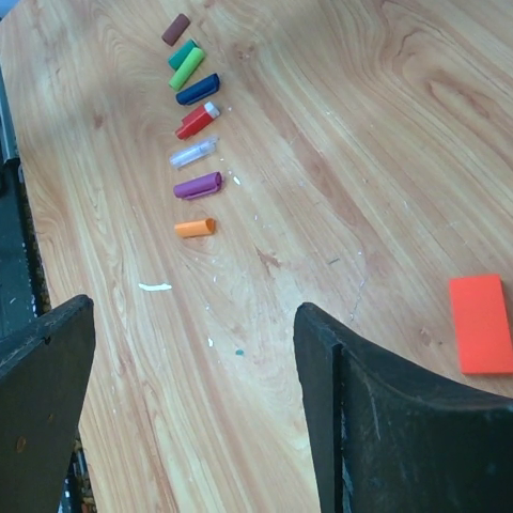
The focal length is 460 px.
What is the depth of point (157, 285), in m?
0.369
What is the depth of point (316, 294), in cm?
29.7
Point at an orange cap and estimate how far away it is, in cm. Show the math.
Position in the image: (191, 229)
Edge pixels: (175, 231), (215, 225)
Size in pixels = sqrt((215 - 175)^2 + (231 - 225)^2) = 40 px
True size: about 3.3 cm
Depth = focal length * true size / size in pixels = 460 * 3.3 / 40 = 38.0 cm
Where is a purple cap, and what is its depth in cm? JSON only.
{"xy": [201, 186], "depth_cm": 36.4}
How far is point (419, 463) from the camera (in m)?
0.060
